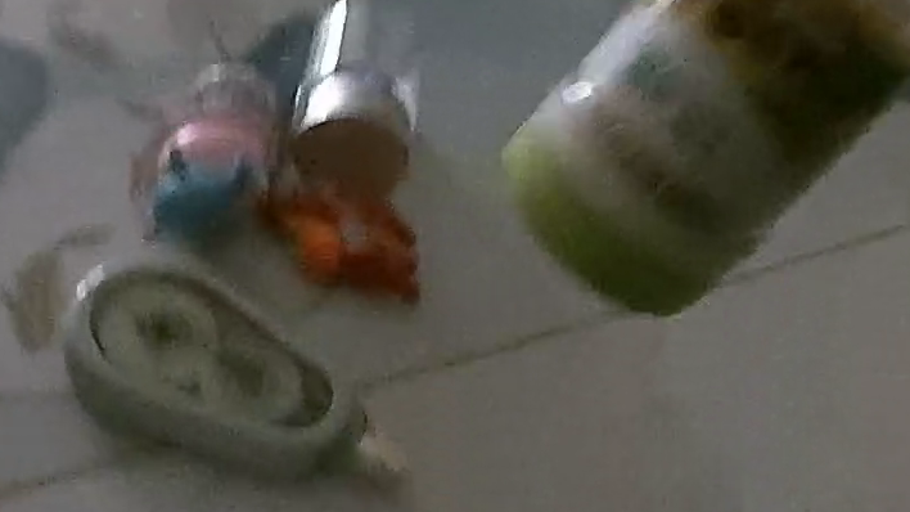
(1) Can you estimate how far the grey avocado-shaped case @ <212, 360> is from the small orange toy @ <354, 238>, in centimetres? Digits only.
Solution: 6.5
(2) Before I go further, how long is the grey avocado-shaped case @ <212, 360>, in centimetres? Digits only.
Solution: 8.3
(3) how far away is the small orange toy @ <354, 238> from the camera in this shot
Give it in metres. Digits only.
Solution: 0.291
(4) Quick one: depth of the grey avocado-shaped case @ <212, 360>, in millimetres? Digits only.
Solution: 254
